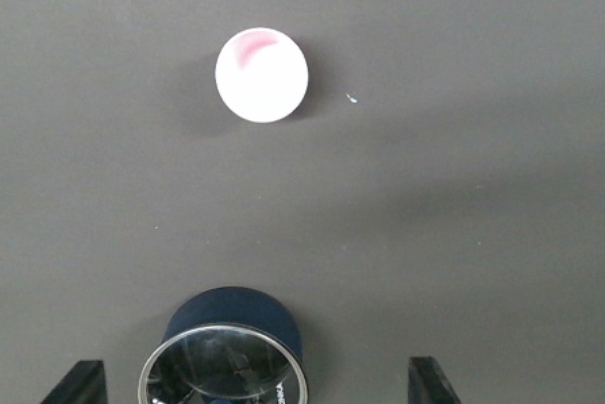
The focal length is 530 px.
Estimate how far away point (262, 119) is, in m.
0.44
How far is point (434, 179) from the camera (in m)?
0.54
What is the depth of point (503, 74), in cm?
50.9
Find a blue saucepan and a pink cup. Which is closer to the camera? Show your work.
Blue saucepan: pixel (234, 372), depth ~ 55.5 cm
Pink cup: pixel (261, 76), depth ~ 44.9 cm
Compare the depths: 44.9 < 55.5
Answer: pink cup
